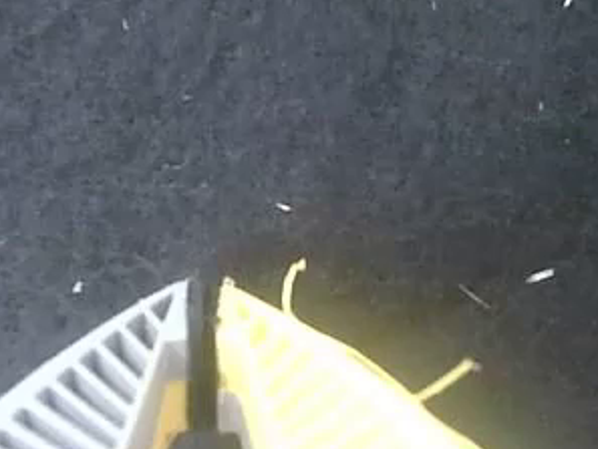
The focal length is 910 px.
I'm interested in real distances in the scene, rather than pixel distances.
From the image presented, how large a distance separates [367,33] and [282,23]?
1.3 cm

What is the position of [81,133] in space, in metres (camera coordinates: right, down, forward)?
(-0.033, -0.014, 0.136)

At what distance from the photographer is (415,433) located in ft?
0.31

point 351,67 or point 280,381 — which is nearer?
point 280,381

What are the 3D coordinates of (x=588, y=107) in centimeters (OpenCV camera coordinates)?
(4.3, -1.7, 13.4)

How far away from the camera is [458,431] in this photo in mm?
133

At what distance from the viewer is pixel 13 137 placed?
0.448 ft

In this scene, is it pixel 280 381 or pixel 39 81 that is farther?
pixel 39 81

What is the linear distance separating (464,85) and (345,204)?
0.03 metres

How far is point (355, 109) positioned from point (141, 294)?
4.2 centimetres

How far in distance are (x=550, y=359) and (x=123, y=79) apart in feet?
0.25

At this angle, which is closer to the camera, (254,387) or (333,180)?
(254,387)

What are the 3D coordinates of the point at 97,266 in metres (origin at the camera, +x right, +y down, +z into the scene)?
(-0.030, 0.006, 0.136)

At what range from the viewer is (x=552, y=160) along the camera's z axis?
134 millimetres

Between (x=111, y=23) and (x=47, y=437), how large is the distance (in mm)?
65

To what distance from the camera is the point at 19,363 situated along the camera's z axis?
13.6cm

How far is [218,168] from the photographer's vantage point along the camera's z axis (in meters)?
0.14

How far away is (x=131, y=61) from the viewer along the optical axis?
5.36 inches

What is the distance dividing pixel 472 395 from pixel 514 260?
0.02 m

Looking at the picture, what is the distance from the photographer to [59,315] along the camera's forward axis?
13.6 cm

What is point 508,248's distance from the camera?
0.13 meters
